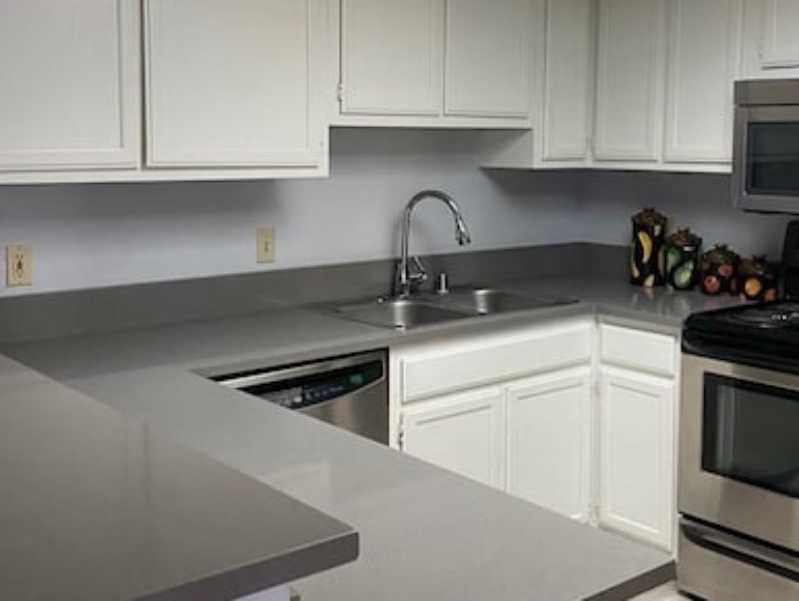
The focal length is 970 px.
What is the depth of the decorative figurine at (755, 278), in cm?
343.0
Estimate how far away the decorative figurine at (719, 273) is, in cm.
352.3
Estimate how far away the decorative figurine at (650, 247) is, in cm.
376.4
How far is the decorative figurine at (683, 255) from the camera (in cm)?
368.0
